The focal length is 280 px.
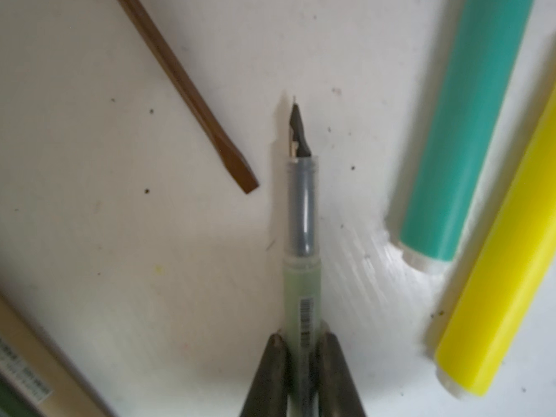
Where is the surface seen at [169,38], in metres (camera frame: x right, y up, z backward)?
(-0.030, 0.045, -0.079)

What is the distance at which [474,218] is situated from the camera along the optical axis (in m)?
0.079

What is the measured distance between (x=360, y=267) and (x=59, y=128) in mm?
101

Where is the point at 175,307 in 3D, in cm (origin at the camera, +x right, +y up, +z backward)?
(-3.4, -3.1, -10.2)

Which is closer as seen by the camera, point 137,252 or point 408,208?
point 408,208

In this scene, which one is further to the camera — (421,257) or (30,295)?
(30,295)

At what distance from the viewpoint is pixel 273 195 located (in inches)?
3.43

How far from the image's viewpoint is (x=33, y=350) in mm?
109

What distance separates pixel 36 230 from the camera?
0.101 m

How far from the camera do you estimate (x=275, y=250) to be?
0.300 feet

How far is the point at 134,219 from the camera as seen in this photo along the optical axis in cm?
9.5

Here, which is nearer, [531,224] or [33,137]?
[531,224]

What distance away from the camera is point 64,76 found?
8.7 centimetres

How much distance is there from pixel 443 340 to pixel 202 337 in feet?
0.262

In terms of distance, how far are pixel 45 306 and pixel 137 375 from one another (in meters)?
0.039

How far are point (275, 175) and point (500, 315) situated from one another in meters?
0.073

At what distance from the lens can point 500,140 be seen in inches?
2.85

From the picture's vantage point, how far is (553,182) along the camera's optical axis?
0.064 meters

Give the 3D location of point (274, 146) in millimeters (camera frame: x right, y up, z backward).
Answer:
(-1, 17, -83)

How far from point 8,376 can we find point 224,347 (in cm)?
7.1

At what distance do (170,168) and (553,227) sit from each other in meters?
0.107
